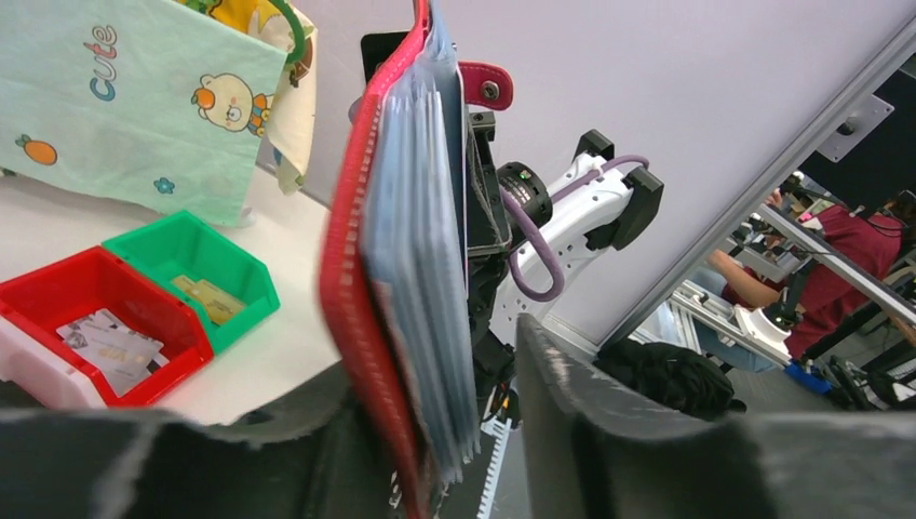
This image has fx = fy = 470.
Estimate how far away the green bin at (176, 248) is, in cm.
59.0
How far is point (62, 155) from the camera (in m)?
0.57
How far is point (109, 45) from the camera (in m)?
0.51
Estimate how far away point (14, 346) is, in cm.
42.7
